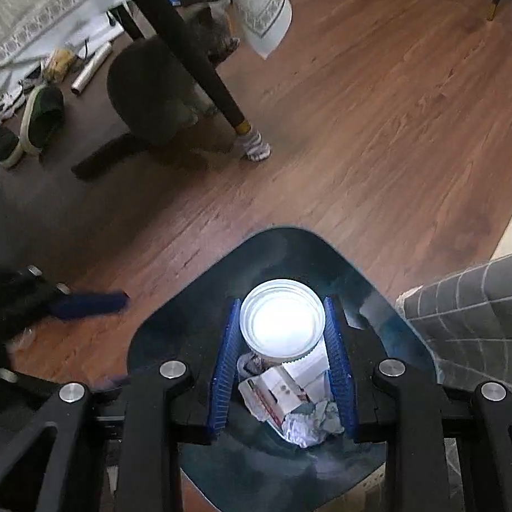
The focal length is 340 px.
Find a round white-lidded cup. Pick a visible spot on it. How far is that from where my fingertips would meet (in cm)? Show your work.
Where the fingertips would meet: pixel (284, 309), depth ≈ 12.9 cm
Round white-lidded cup: pixel (281, 316), depth ≈ 12.2 cm
Ahead = object depth − fingertip depth = 12.2 − 12.9 = -0.7 cm
Right of the fingertips ≈ -0.1 cm
Down from the fingertips ≈ 0.1 cm
Distance = √(ahead² + right² + down²) = √((-0.7)² + (-0.1)² + 0.1²) = 0.7 cm
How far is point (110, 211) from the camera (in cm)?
70.7
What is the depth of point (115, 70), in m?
0.601
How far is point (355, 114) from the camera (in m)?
0.716
